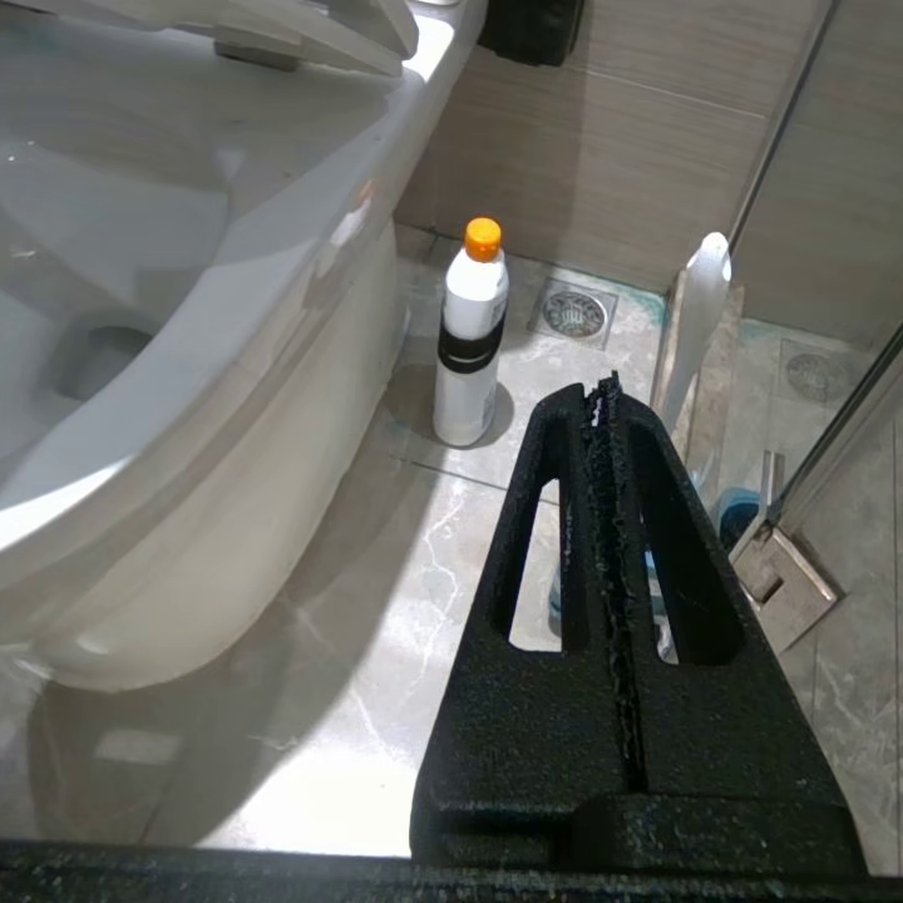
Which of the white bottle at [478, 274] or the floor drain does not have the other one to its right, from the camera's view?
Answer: the floor drain
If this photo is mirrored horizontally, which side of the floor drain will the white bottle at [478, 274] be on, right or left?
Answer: right
